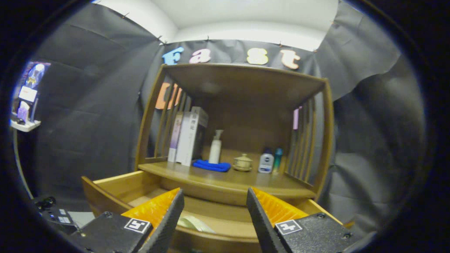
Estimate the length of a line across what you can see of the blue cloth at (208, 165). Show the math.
Actual size ≈ 14.9 cm
Edge pixels: (192, 163), (230, 168)
Size in the image = sqrt((230 - 192)^2 + (168 - 163)^2) = 38 px
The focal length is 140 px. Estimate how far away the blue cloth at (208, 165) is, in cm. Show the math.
Distance = focal length * actual size / size in the image = 140 * 14.9 / 38 = 54.9 cm
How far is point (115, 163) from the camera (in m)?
0.966
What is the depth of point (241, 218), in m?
0.345
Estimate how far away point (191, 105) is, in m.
0.731
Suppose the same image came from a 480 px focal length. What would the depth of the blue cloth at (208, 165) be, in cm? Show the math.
Distance = focal length * actual size / size in the image = 480 * 14.9 / 38 = 188.2 cm
